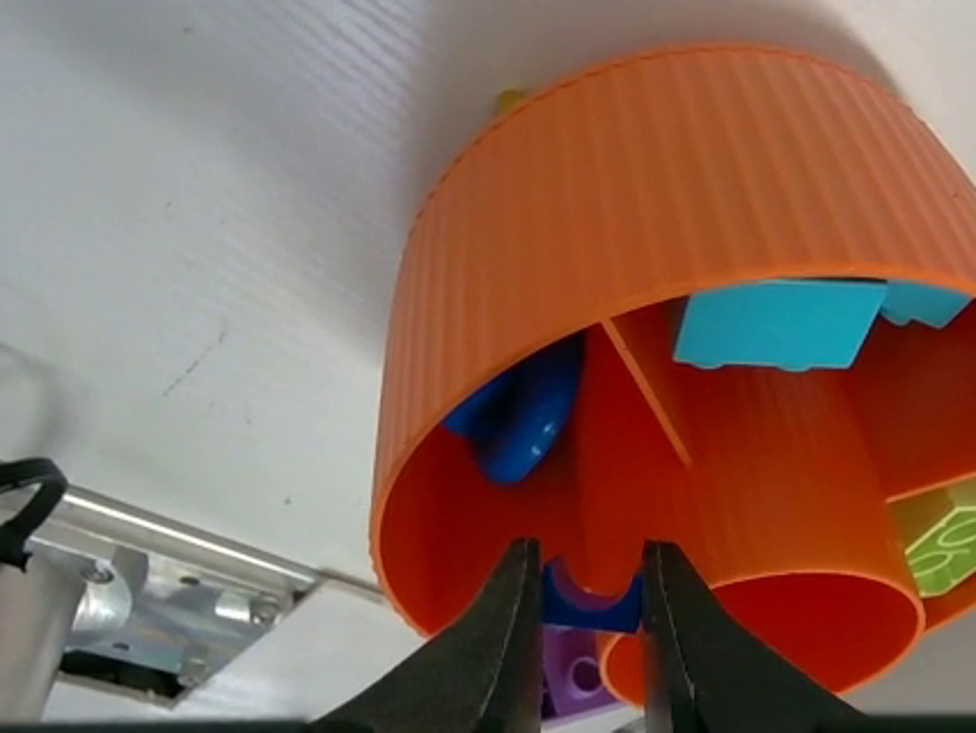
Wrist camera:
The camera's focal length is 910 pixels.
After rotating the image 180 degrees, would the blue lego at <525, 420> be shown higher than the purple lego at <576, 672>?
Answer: no
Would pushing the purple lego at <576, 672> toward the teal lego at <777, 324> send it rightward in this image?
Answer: yes
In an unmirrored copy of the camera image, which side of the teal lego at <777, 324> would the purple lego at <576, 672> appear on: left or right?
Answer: left
